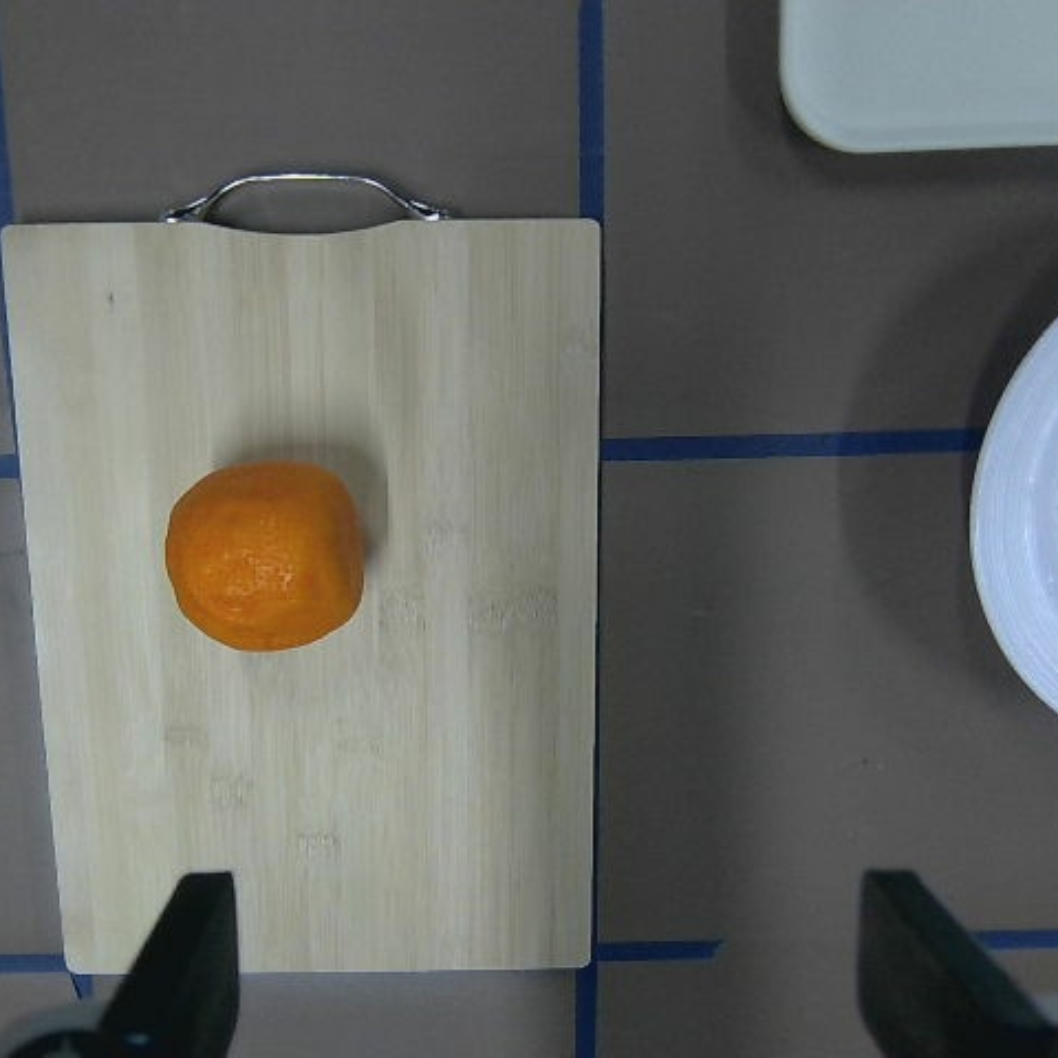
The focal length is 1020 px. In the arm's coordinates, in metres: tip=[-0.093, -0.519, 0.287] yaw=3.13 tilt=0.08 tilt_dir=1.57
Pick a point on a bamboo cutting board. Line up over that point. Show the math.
Bamboo cutting board: pixel (455, 728)
Where the gripper would land: (489, 547)
Error right in the picture ≈ -0.015 m
Error up in the picture ≈ -0.081 m
Picture right, in the arm's axes = (cos(yaw), sin(yaw)) = (cos(3.13), sin(3.13)) = (-1.000, 0.012)
Picture up, in the arm's axes = (-sin(yaw), cos(yaw)) = (-0.012, -1.000)
Move = error right × picture right + error up × picture up = -0.015 × (-1.000, 0.012) + (-0.081) × (-0.012, -1.000) = (0.016, 0.081) m
Goal = tip + move = (-0.093, -0.519) + (0.016, 0.081) = (-0.077, -0.438) m
Length of the move = √(0.016² + 0.081²) = 0.083 m
Lined up before the move (within 0.02 m)? 0.083 ≥ 0.02, so no
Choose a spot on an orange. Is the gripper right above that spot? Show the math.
Orange: pixel (267, 556)
Where the gripper would land: (489, 547)
Error right in the picture ≈ -0.080 m
Error up in the picture ≈ 0.011 m
Picture right, in the arm's axes = (cos(yaw), sin(yaw)) = (cos(3.13), sin(3.13)) = (-1.000, 0.012)
Picture up, in the arm's axes = (-sin(yaw), cos(yaw)) = (-0.012, -1.000)
Move = error right × picture right + error up × picture up = -0.080 × (-1.000, 0.012) + 0.011 × (-0.012, -1.000) = (0.080, -0.012) m
Goal = tip + move = (-0.093, -0.519) + (0.080, -0.012) = (-0.013, -0.531) m
Length of the move = √(0.080² + (-0.012)²) = 0.081 m
Lined up (within 0.02 m)? 0.081 ≥ 0.02, so no
